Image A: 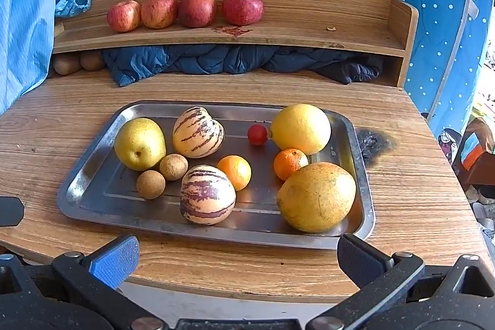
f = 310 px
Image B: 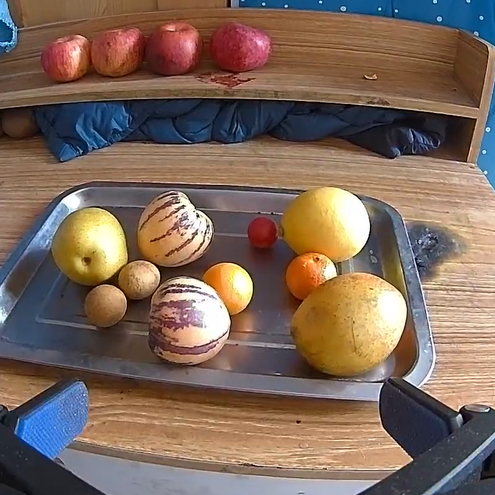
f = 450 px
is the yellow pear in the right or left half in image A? left
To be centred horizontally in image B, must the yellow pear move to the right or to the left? right
